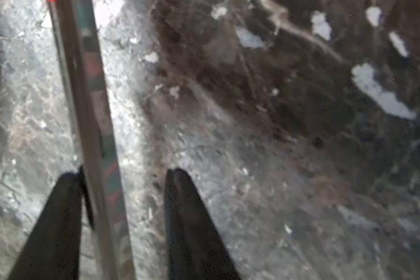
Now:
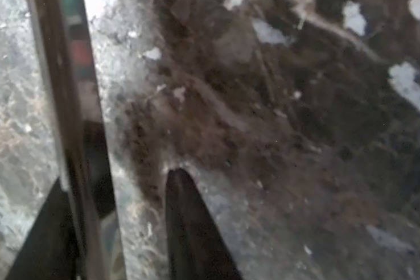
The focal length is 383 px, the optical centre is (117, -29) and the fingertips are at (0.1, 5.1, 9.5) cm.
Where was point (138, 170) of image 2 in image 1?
[140, 160]
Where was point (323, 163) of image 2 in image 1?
[299, 151]
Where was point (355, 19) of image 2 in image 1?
[322, 26]
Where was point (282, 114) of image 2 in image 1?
[263, 109]
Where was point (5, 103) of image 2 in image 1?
[23, 102]
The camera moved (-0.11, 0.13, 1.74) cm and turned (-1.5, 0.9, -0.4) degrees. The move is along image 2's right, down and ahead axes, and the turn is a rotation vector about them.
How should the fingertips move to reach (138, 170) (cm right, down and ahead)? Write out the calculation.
Match in image 1: (140, 160)
Lens distortion: small
Without the rotation = (140, 160) rotated by (1.5, -0.9, 0.4) degrees = (132, 148)
Disparity in y = 148 − 170 = -22 px
Pixels from centre = 148 − (-29) = 177 px
Depth = (focal length × move down − pixels from centre × move ahead) ÷ disparity = (383 × 0.13 − 177 × 1.74) ÷ (-22) = (49.79 − 307.98) ÷ (-22) = -258.19 ÷ (-22) = 11.7 cm
Right of the camera ≈ 0.6 cm
Down from the camera ≈ 5.7 cm
From the fingertips = (right, down, depth) − fingertips = (0.6, 5.7, 11.7) − (0.1, 5.1, 9.5) = (0.5, 0.6, 2.2) cm
Between the fingers? no
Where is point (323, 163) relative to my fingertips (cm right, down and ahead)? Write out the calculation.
Match in image 1: (299, 151)
Lens distortion: small
Without the rotation = (299, 151) rotated by (1.5, -0.9, 0.4) degrees = (288, 139)
Disparity in x = 288 − 323 = -35 px
Pixels from centre = 288 − 117 = 171 px
Depth = (focal length × move right − pixels from centre × move ahead) ÷ disparity = (383 × (-0.11) − 171 × 1.74) ÷ (-35) = (-42.13 − 297.54) ÷ (-35) = -339.67 ÷ (-35) = 9.7 cm
Right of the camera ≈ 5.2 cm
Down from the camera ≈ 4.6 cm
From the fingertips = (right, down, depth) − fingertips = (5.2, 4.6, 9.7) − (0.1, 5.1, 9.5) = (5.1, -0.5, 0.2) cm
Between the fingers? no
